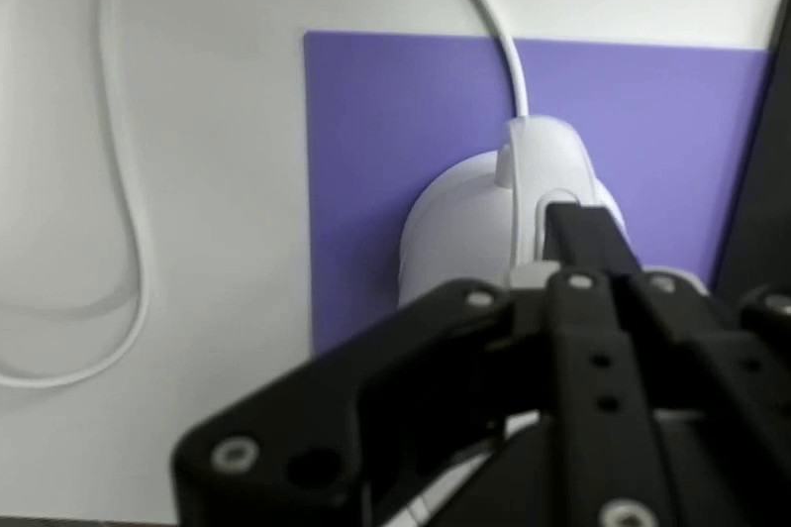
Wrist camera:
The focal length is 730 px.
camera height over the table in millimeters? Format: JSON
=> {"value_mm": 389}
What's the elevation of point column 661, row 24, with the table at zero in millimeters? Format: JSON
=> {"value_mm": 0}
